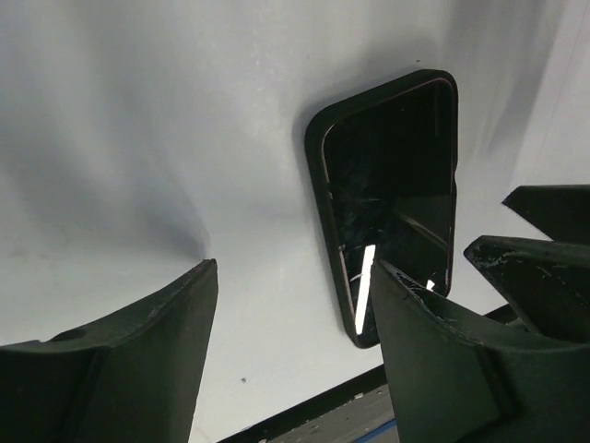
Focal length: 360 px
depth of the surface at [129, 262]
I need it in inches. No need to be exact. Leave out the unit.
5

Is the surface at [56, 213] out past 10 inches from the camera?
Nope

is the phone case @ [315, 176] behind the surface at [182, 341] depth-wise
Yep

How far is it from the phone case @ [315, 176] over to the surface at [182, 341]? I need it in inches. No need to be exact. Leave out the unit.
3

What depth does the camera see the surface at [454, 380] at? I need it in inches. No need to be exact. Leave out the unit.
3

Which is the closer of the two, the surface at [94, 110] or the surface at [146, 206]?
surface at [94, 110]

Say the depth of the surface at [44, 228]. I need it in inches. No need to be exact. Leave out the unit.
5

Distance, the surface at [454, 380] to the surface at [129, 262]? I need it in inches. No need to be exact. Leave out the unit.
5

